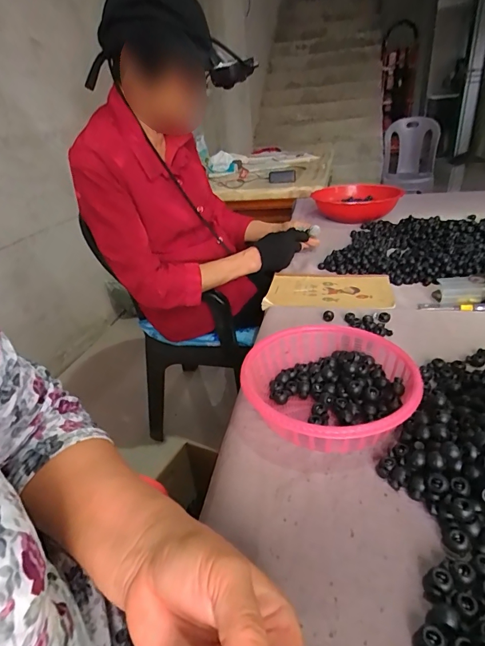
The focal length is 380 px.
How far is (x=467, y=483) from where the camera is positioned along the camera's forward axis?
11.58 inches

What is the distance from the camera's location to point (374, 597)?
0.829 ft

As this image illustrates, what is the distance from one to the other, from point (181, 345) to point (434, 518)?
736mm

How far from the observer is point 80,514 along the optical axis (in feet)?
0.868

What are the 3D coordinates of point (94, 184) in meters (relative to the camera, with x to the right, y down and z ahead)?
(-0.266, -0.250, 0.692)

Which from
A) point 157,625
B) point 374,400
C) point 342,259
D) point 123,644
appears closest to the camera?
point 157,625

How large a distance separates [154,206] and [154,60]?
244 millimetres

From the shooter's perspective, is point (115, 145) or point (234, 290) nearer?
point (115, 145)

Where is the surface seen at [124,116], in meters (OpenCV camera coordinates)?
(-0.230, -0.403, 0.749)

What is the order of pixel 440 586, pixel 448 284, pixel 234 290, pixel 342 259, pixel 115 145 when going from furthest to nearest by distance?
pixel 234 290, pixel 342 259, pixel 115 145, pixel 448 284, pixel 440 586

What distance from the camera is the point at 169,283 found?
757 mm

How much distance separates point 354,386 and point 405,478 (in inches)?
4.05

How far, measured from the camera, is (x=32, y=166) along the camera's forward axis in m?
1.334

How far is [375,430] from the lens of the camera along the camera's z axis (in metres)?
0.312

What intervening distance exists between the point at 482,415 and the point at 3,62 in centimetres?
166.6

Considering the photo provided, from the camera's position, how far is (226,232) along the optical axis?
1019mm

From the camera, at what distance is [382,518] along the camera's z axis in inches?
11.82

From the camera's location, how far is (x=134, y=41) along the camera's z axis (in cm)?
66.0

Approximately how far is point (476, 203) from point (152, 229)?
1.122 meters

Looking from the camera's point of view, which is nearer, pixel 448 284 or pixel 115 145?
pixel 448 284

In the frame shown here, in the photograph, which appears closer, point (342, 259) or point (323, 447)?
point (323, 447)

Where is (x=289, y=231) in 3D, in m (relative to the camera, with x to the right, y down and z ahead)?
(0.105, -0.205, 0.857)

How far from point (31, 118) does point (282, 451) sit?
1489 millimetres
